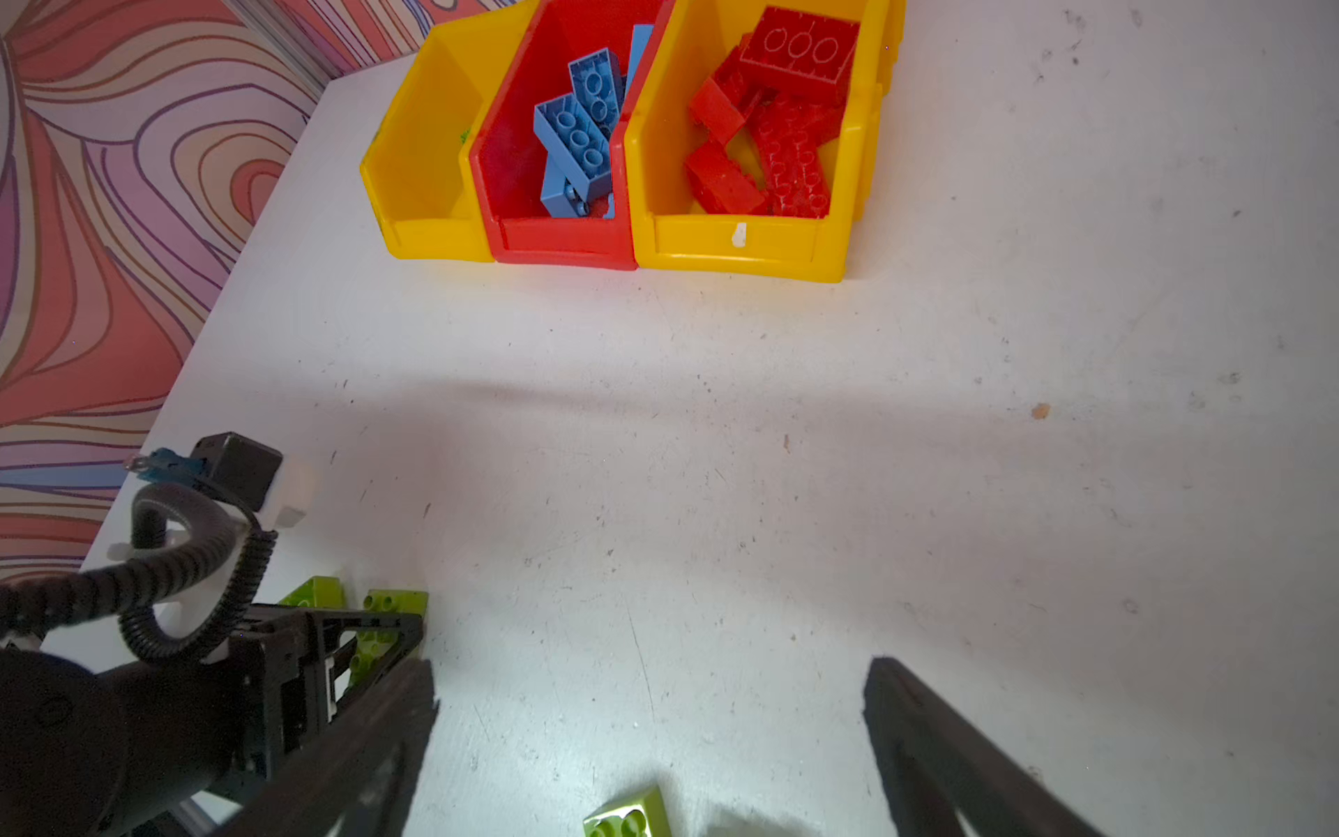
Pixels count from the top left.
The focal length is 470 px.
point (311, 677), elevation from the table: 0.081 meters
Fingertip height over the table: 0.149 meters
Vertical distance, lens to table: 0.247 meters
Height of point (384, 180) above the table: 0.063 meters
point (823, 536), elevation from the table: 0.000 meters
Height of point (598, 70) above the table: 0.047 meters
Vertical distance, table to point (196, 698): 0.115 meters
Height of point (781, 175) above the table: 0.026 meters
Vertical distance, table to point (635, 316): 0.000 meters
